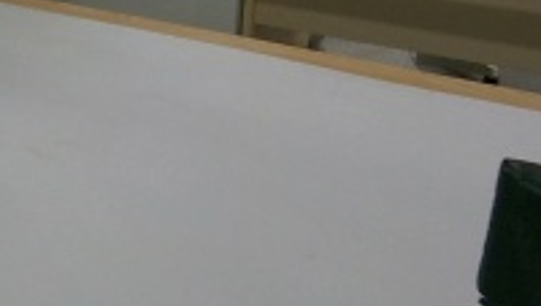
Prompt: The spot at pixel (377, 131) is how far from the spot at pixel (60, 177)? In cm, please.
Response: 18.4 cm

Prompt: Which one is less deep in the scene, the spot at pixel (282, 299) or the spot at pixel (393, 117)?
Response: the spot at pixel (282, 299)

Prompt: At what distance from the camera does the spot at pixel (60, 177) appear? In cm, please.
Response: 28.0 cm

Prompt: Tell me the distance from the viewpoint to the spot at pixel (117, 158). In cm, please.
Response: 30.2 cm

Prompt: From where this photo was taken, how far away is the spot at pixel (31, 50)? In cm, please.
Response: 43.6 cm

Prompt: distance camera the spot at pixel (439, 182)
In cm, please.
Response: 31.6 cm

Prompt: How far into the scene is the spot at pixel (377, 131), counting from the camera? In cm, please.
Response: 36.1 cm

